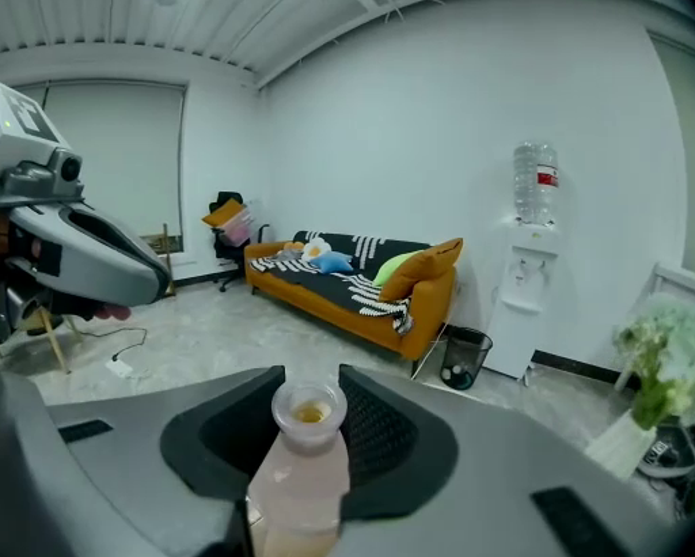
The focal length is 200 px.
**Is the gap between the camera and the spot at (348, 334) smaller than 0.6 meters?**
no

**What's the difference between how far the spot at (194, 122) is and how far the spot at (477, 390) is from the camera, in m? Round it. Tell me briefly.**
Roughly 0.6 meters.

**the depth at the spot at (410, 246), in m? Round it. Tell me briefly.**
The spot at (410, 246) sits about 1.5 meters away.

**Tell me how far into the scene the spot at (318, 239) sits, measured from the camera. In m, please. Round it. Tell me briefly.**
Close to 2.0 meters.

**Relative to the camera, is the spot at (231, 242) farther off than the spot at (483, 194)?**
yes

